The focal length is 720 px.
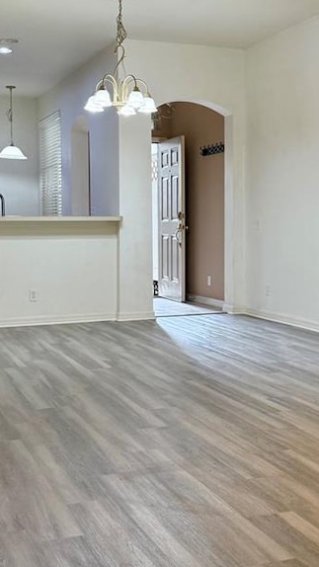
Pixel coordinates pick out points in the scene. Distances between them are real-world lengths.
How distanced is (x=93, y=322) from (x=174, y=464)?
443 cm

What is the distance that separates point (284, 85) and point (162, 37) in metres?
1.32

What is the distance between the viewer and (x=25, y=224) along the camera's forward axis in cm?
732

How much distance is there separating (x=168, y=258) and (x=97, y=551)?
750 cm

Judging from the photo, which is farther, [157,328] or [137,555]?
[157,328]

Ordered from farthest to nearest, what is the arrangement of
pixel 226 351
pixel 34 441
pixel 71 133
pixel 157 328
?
pixel 71 133, pixel 157 328, pixel 226 351, pixel 34 441

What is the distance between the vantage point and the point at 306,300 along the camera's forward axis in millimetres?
6768

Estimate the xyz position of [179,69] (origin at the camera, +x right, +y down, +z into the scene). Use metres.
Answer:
(0.21, -2.24, 7.38)

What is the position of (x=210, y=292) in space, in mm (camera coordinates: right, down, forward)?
(629, 108, 8749)

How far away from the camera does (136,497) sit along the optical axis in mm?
2807

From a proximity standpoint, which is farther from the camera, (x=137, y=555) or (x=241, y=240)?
(x=241, y=240)

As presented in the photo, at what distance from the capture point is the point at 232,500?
275 cm

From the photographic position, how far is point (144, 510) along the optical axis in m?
2.69

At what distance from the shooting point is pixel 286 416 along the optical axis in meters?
3.84

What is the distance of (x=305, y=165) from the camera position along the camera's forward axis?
668cm

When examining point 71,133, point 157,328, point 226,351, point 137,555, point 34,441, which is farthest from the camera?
point 71,133

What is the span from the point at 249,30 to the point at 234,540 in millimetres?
5554

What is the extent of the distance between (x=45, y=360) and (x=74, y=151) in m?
4.38

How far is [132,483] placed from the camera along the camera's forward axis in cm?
295

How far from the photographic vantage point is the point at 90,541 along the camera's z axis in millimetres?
2446

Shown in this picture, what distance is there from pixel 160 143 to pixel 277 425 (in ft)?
22.0

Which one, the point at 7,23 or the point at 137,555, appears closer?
the point at 137,555

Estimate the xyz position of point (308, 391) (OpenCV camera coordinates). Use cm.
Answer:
(91, 65, 437)
